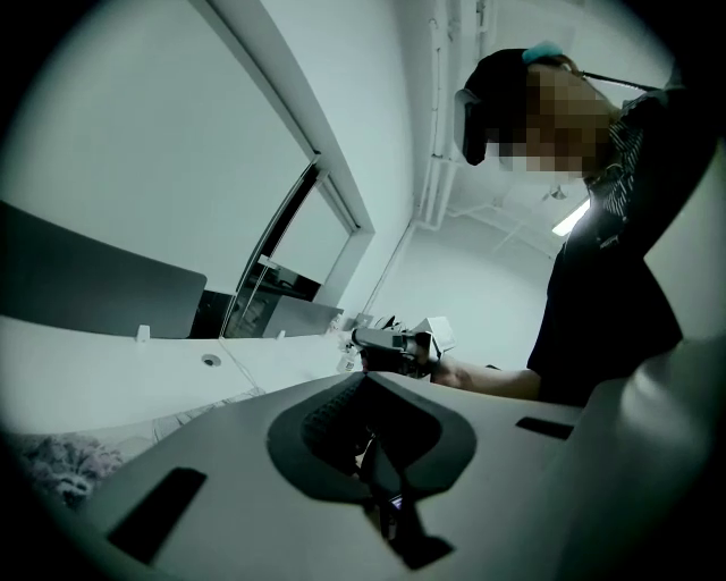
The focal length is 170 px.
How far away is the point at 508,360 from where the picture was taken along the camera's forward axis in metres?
2.101

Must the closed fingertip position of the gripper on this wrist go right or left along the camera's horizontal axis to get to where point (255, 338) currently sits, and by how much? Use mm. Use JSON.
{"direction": "left", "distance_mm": 516}

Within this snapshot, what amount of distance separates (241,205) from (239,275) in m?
0.319

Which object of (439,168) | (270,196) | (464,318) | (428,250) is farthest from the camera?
(428,250)

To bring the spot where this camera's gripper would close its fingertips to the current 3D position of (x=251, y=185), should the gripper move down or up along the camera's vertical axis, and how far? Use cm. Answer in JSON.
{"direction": "up", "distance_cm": 48.1}

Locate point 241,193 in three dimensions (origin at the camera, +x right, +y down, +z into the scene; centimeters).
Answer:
(-48.5, -38.4, 54.6)

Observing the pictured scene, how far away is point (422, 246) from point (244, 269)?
100.28 inches

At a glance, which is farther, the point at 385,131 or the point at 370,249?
the point at 370,249

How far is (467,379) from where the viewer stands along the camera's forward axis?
0.240 metres

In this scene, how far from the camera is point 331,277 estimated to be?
1538 millimetres

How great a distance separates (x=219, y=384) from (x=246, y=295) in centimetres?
58.7

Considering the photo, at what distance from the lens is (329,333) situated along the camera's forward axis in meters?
1.428

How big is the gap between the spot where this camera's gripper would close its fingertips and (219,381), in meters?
0.548

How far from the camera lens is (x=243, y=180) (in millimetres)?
526

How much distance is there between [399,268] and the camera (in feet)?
8.807

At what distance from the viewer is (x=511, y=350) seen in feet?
6.952

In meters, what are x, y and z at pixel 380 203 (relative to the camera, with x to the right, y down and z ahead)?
(0.148, -0.723, 1.345)

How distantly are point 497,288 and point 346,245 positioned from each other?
7.995 feet

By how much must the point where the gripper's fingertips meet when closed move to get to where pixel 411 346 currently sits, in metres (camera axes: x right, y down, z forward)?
(0.068, 0.037, 0.148)

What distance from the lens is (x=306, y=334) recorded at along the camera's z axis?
3.574 feet

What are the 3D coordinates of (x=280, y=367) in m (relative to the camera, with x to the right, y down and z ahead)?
(-0.342, 0.323, 0.640)

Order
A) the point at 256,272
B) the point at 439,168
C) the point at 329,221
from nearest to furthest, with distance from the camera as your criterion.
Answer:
1. the point at 256,272
2. the point at 329,221
3. the point at 439,168

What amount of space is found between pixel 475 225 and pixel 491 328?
1.733m

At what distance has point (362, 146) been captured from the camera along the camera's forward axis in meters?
0.808

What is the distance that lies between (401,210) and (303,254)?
1.364 m

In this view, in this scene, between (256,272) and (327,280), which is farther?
(327,280)

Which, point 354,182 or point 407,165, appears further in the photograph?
point 407,165
